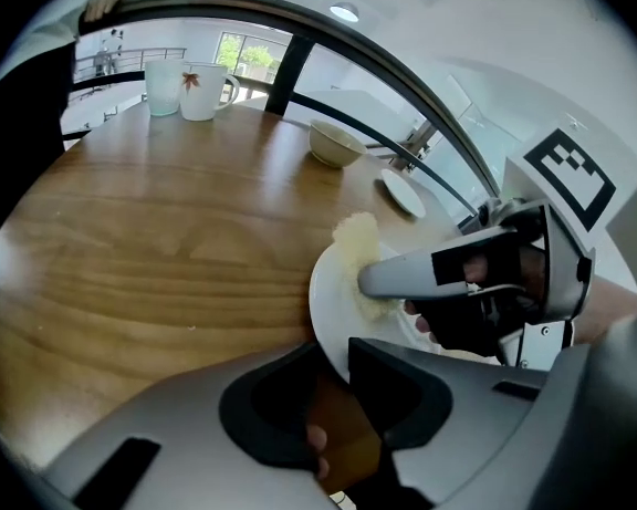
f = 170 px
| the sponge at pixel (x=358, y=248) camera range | 140 millimetres |
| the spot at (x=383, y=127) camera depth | 1627 millimetres |
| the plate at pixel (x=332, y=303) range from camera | 130 millimetres |
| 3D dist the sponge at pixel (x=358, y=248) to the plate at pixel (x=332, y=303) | 51 millimetres |
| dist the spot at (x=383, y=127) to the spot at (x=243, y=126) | 2069 millimetres |
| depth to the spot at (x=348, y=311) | 130 millimetres |
